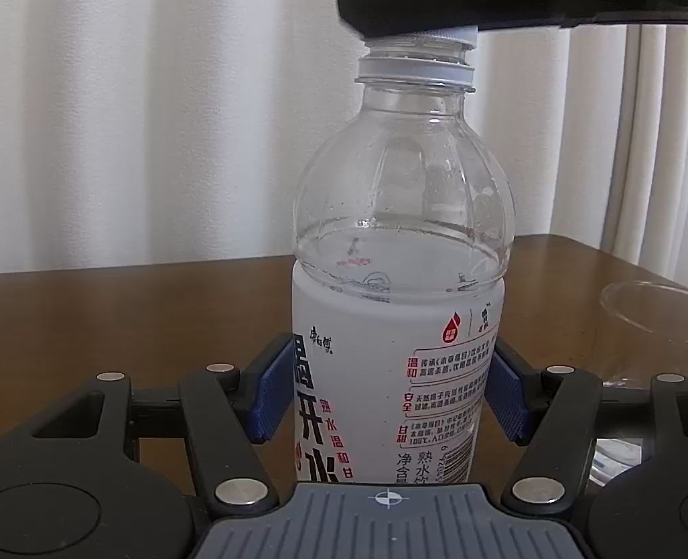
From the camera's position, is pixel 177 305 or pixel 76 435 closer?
pixel 76 435

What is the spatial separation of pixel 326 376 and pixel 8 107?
42.2cm

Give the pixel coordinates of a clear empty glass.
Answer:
(671, 344)

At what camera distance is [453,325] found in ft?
0.373

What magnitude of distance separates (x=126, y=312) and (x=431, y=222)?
30.7cm

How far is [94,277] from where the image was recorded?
1.330 ft

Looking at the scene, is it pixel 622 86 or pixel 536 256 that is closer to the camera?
pixel 536 256

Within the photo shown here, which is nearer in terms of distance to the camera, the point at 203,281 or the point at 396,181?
the point at 396,181

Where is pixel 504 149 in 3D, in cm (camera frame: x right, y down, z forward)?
(19.8, -15.9, 58.6)

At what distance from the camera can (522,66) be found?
1.798ft

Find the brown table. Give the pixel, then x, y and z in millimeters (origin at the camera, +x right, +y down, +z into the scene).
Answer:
[88,318], at (-188, 32, 337)

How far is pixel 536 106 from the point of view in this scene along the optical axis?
570 mm

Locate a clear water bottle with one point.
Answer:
(400, 257)

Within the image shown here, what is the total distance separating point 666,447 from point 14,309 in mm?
404

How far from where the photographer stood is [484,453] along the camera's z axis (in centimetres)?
23.0

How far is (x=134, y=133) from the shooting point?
16.91 inches

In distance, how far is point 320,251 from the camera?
0.118 m

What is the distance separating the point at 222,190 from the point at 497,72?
35.0 cm

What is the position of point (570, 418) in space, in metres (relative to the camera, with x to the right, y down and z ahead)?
(0.039, 0.025, 0.080)

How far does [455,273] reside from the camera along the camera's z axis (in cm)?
11.2
